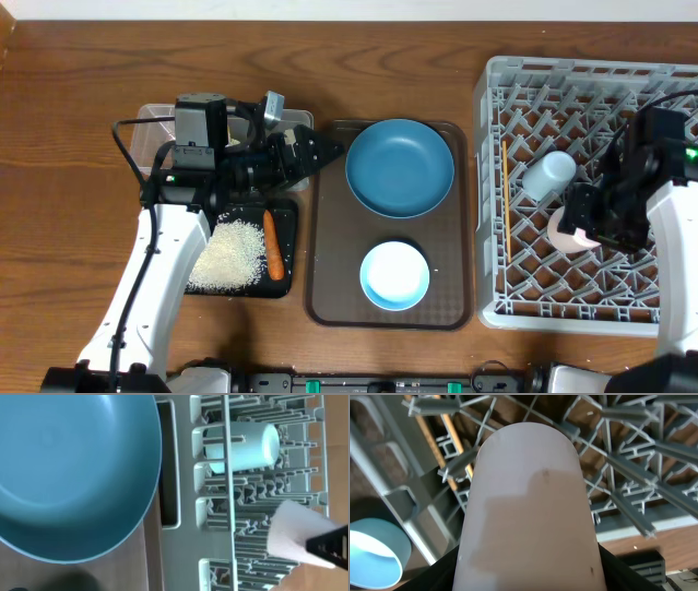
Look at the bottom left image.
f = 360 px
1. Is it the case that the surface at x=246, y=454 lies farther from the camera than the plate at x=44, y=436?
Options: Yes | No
Yes
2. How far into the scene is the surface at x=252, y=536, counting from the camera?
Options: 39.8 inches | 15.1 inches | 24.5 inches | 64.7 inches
24.5 inches
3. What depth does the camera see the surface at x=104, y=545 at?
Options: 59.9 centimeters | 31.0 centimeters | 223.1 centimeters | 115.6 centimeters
31.0 centimeters
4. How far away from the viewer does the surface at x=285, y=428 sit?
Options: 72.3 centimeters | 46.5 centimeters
72.3 centimeters
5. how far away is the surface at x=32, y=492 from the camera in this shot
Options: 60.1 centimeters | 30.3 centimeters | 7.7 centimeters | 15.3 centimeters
30.3 centimeters
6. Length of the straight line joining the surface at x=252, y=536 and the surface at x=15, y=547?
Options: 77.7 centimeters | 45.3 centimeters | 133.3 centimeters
45.3 centimeters
